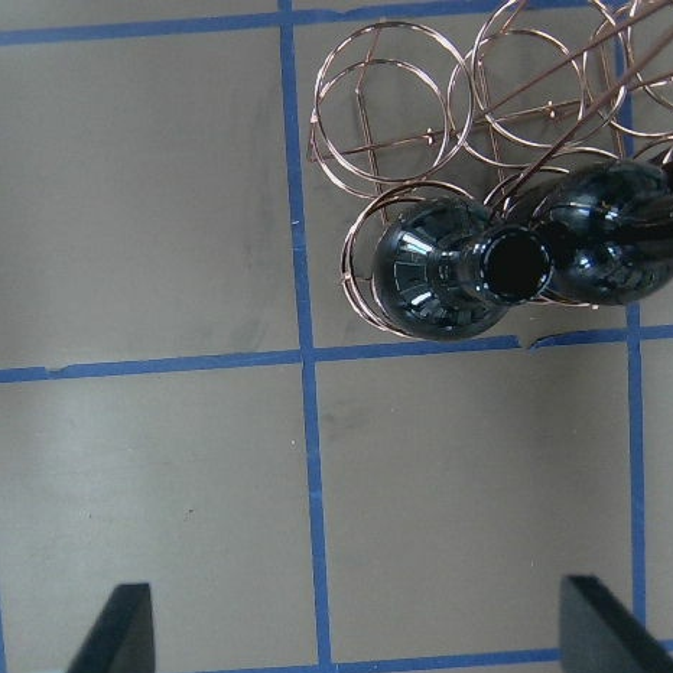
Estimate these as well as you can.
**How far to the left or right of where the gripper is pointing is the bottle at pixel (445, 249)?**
right by 2.0 in

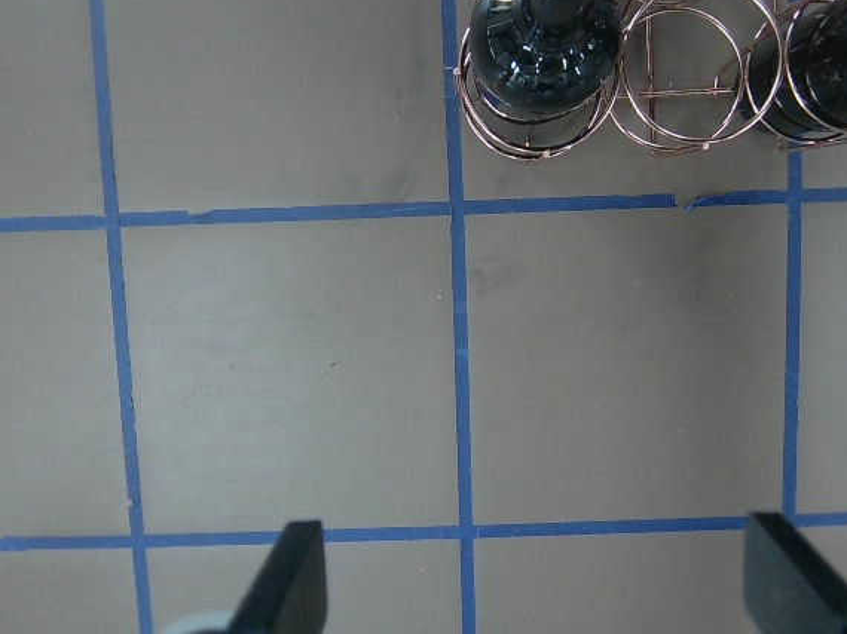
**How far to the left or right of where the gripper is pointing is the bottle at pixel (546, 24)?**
right by 0.6 in

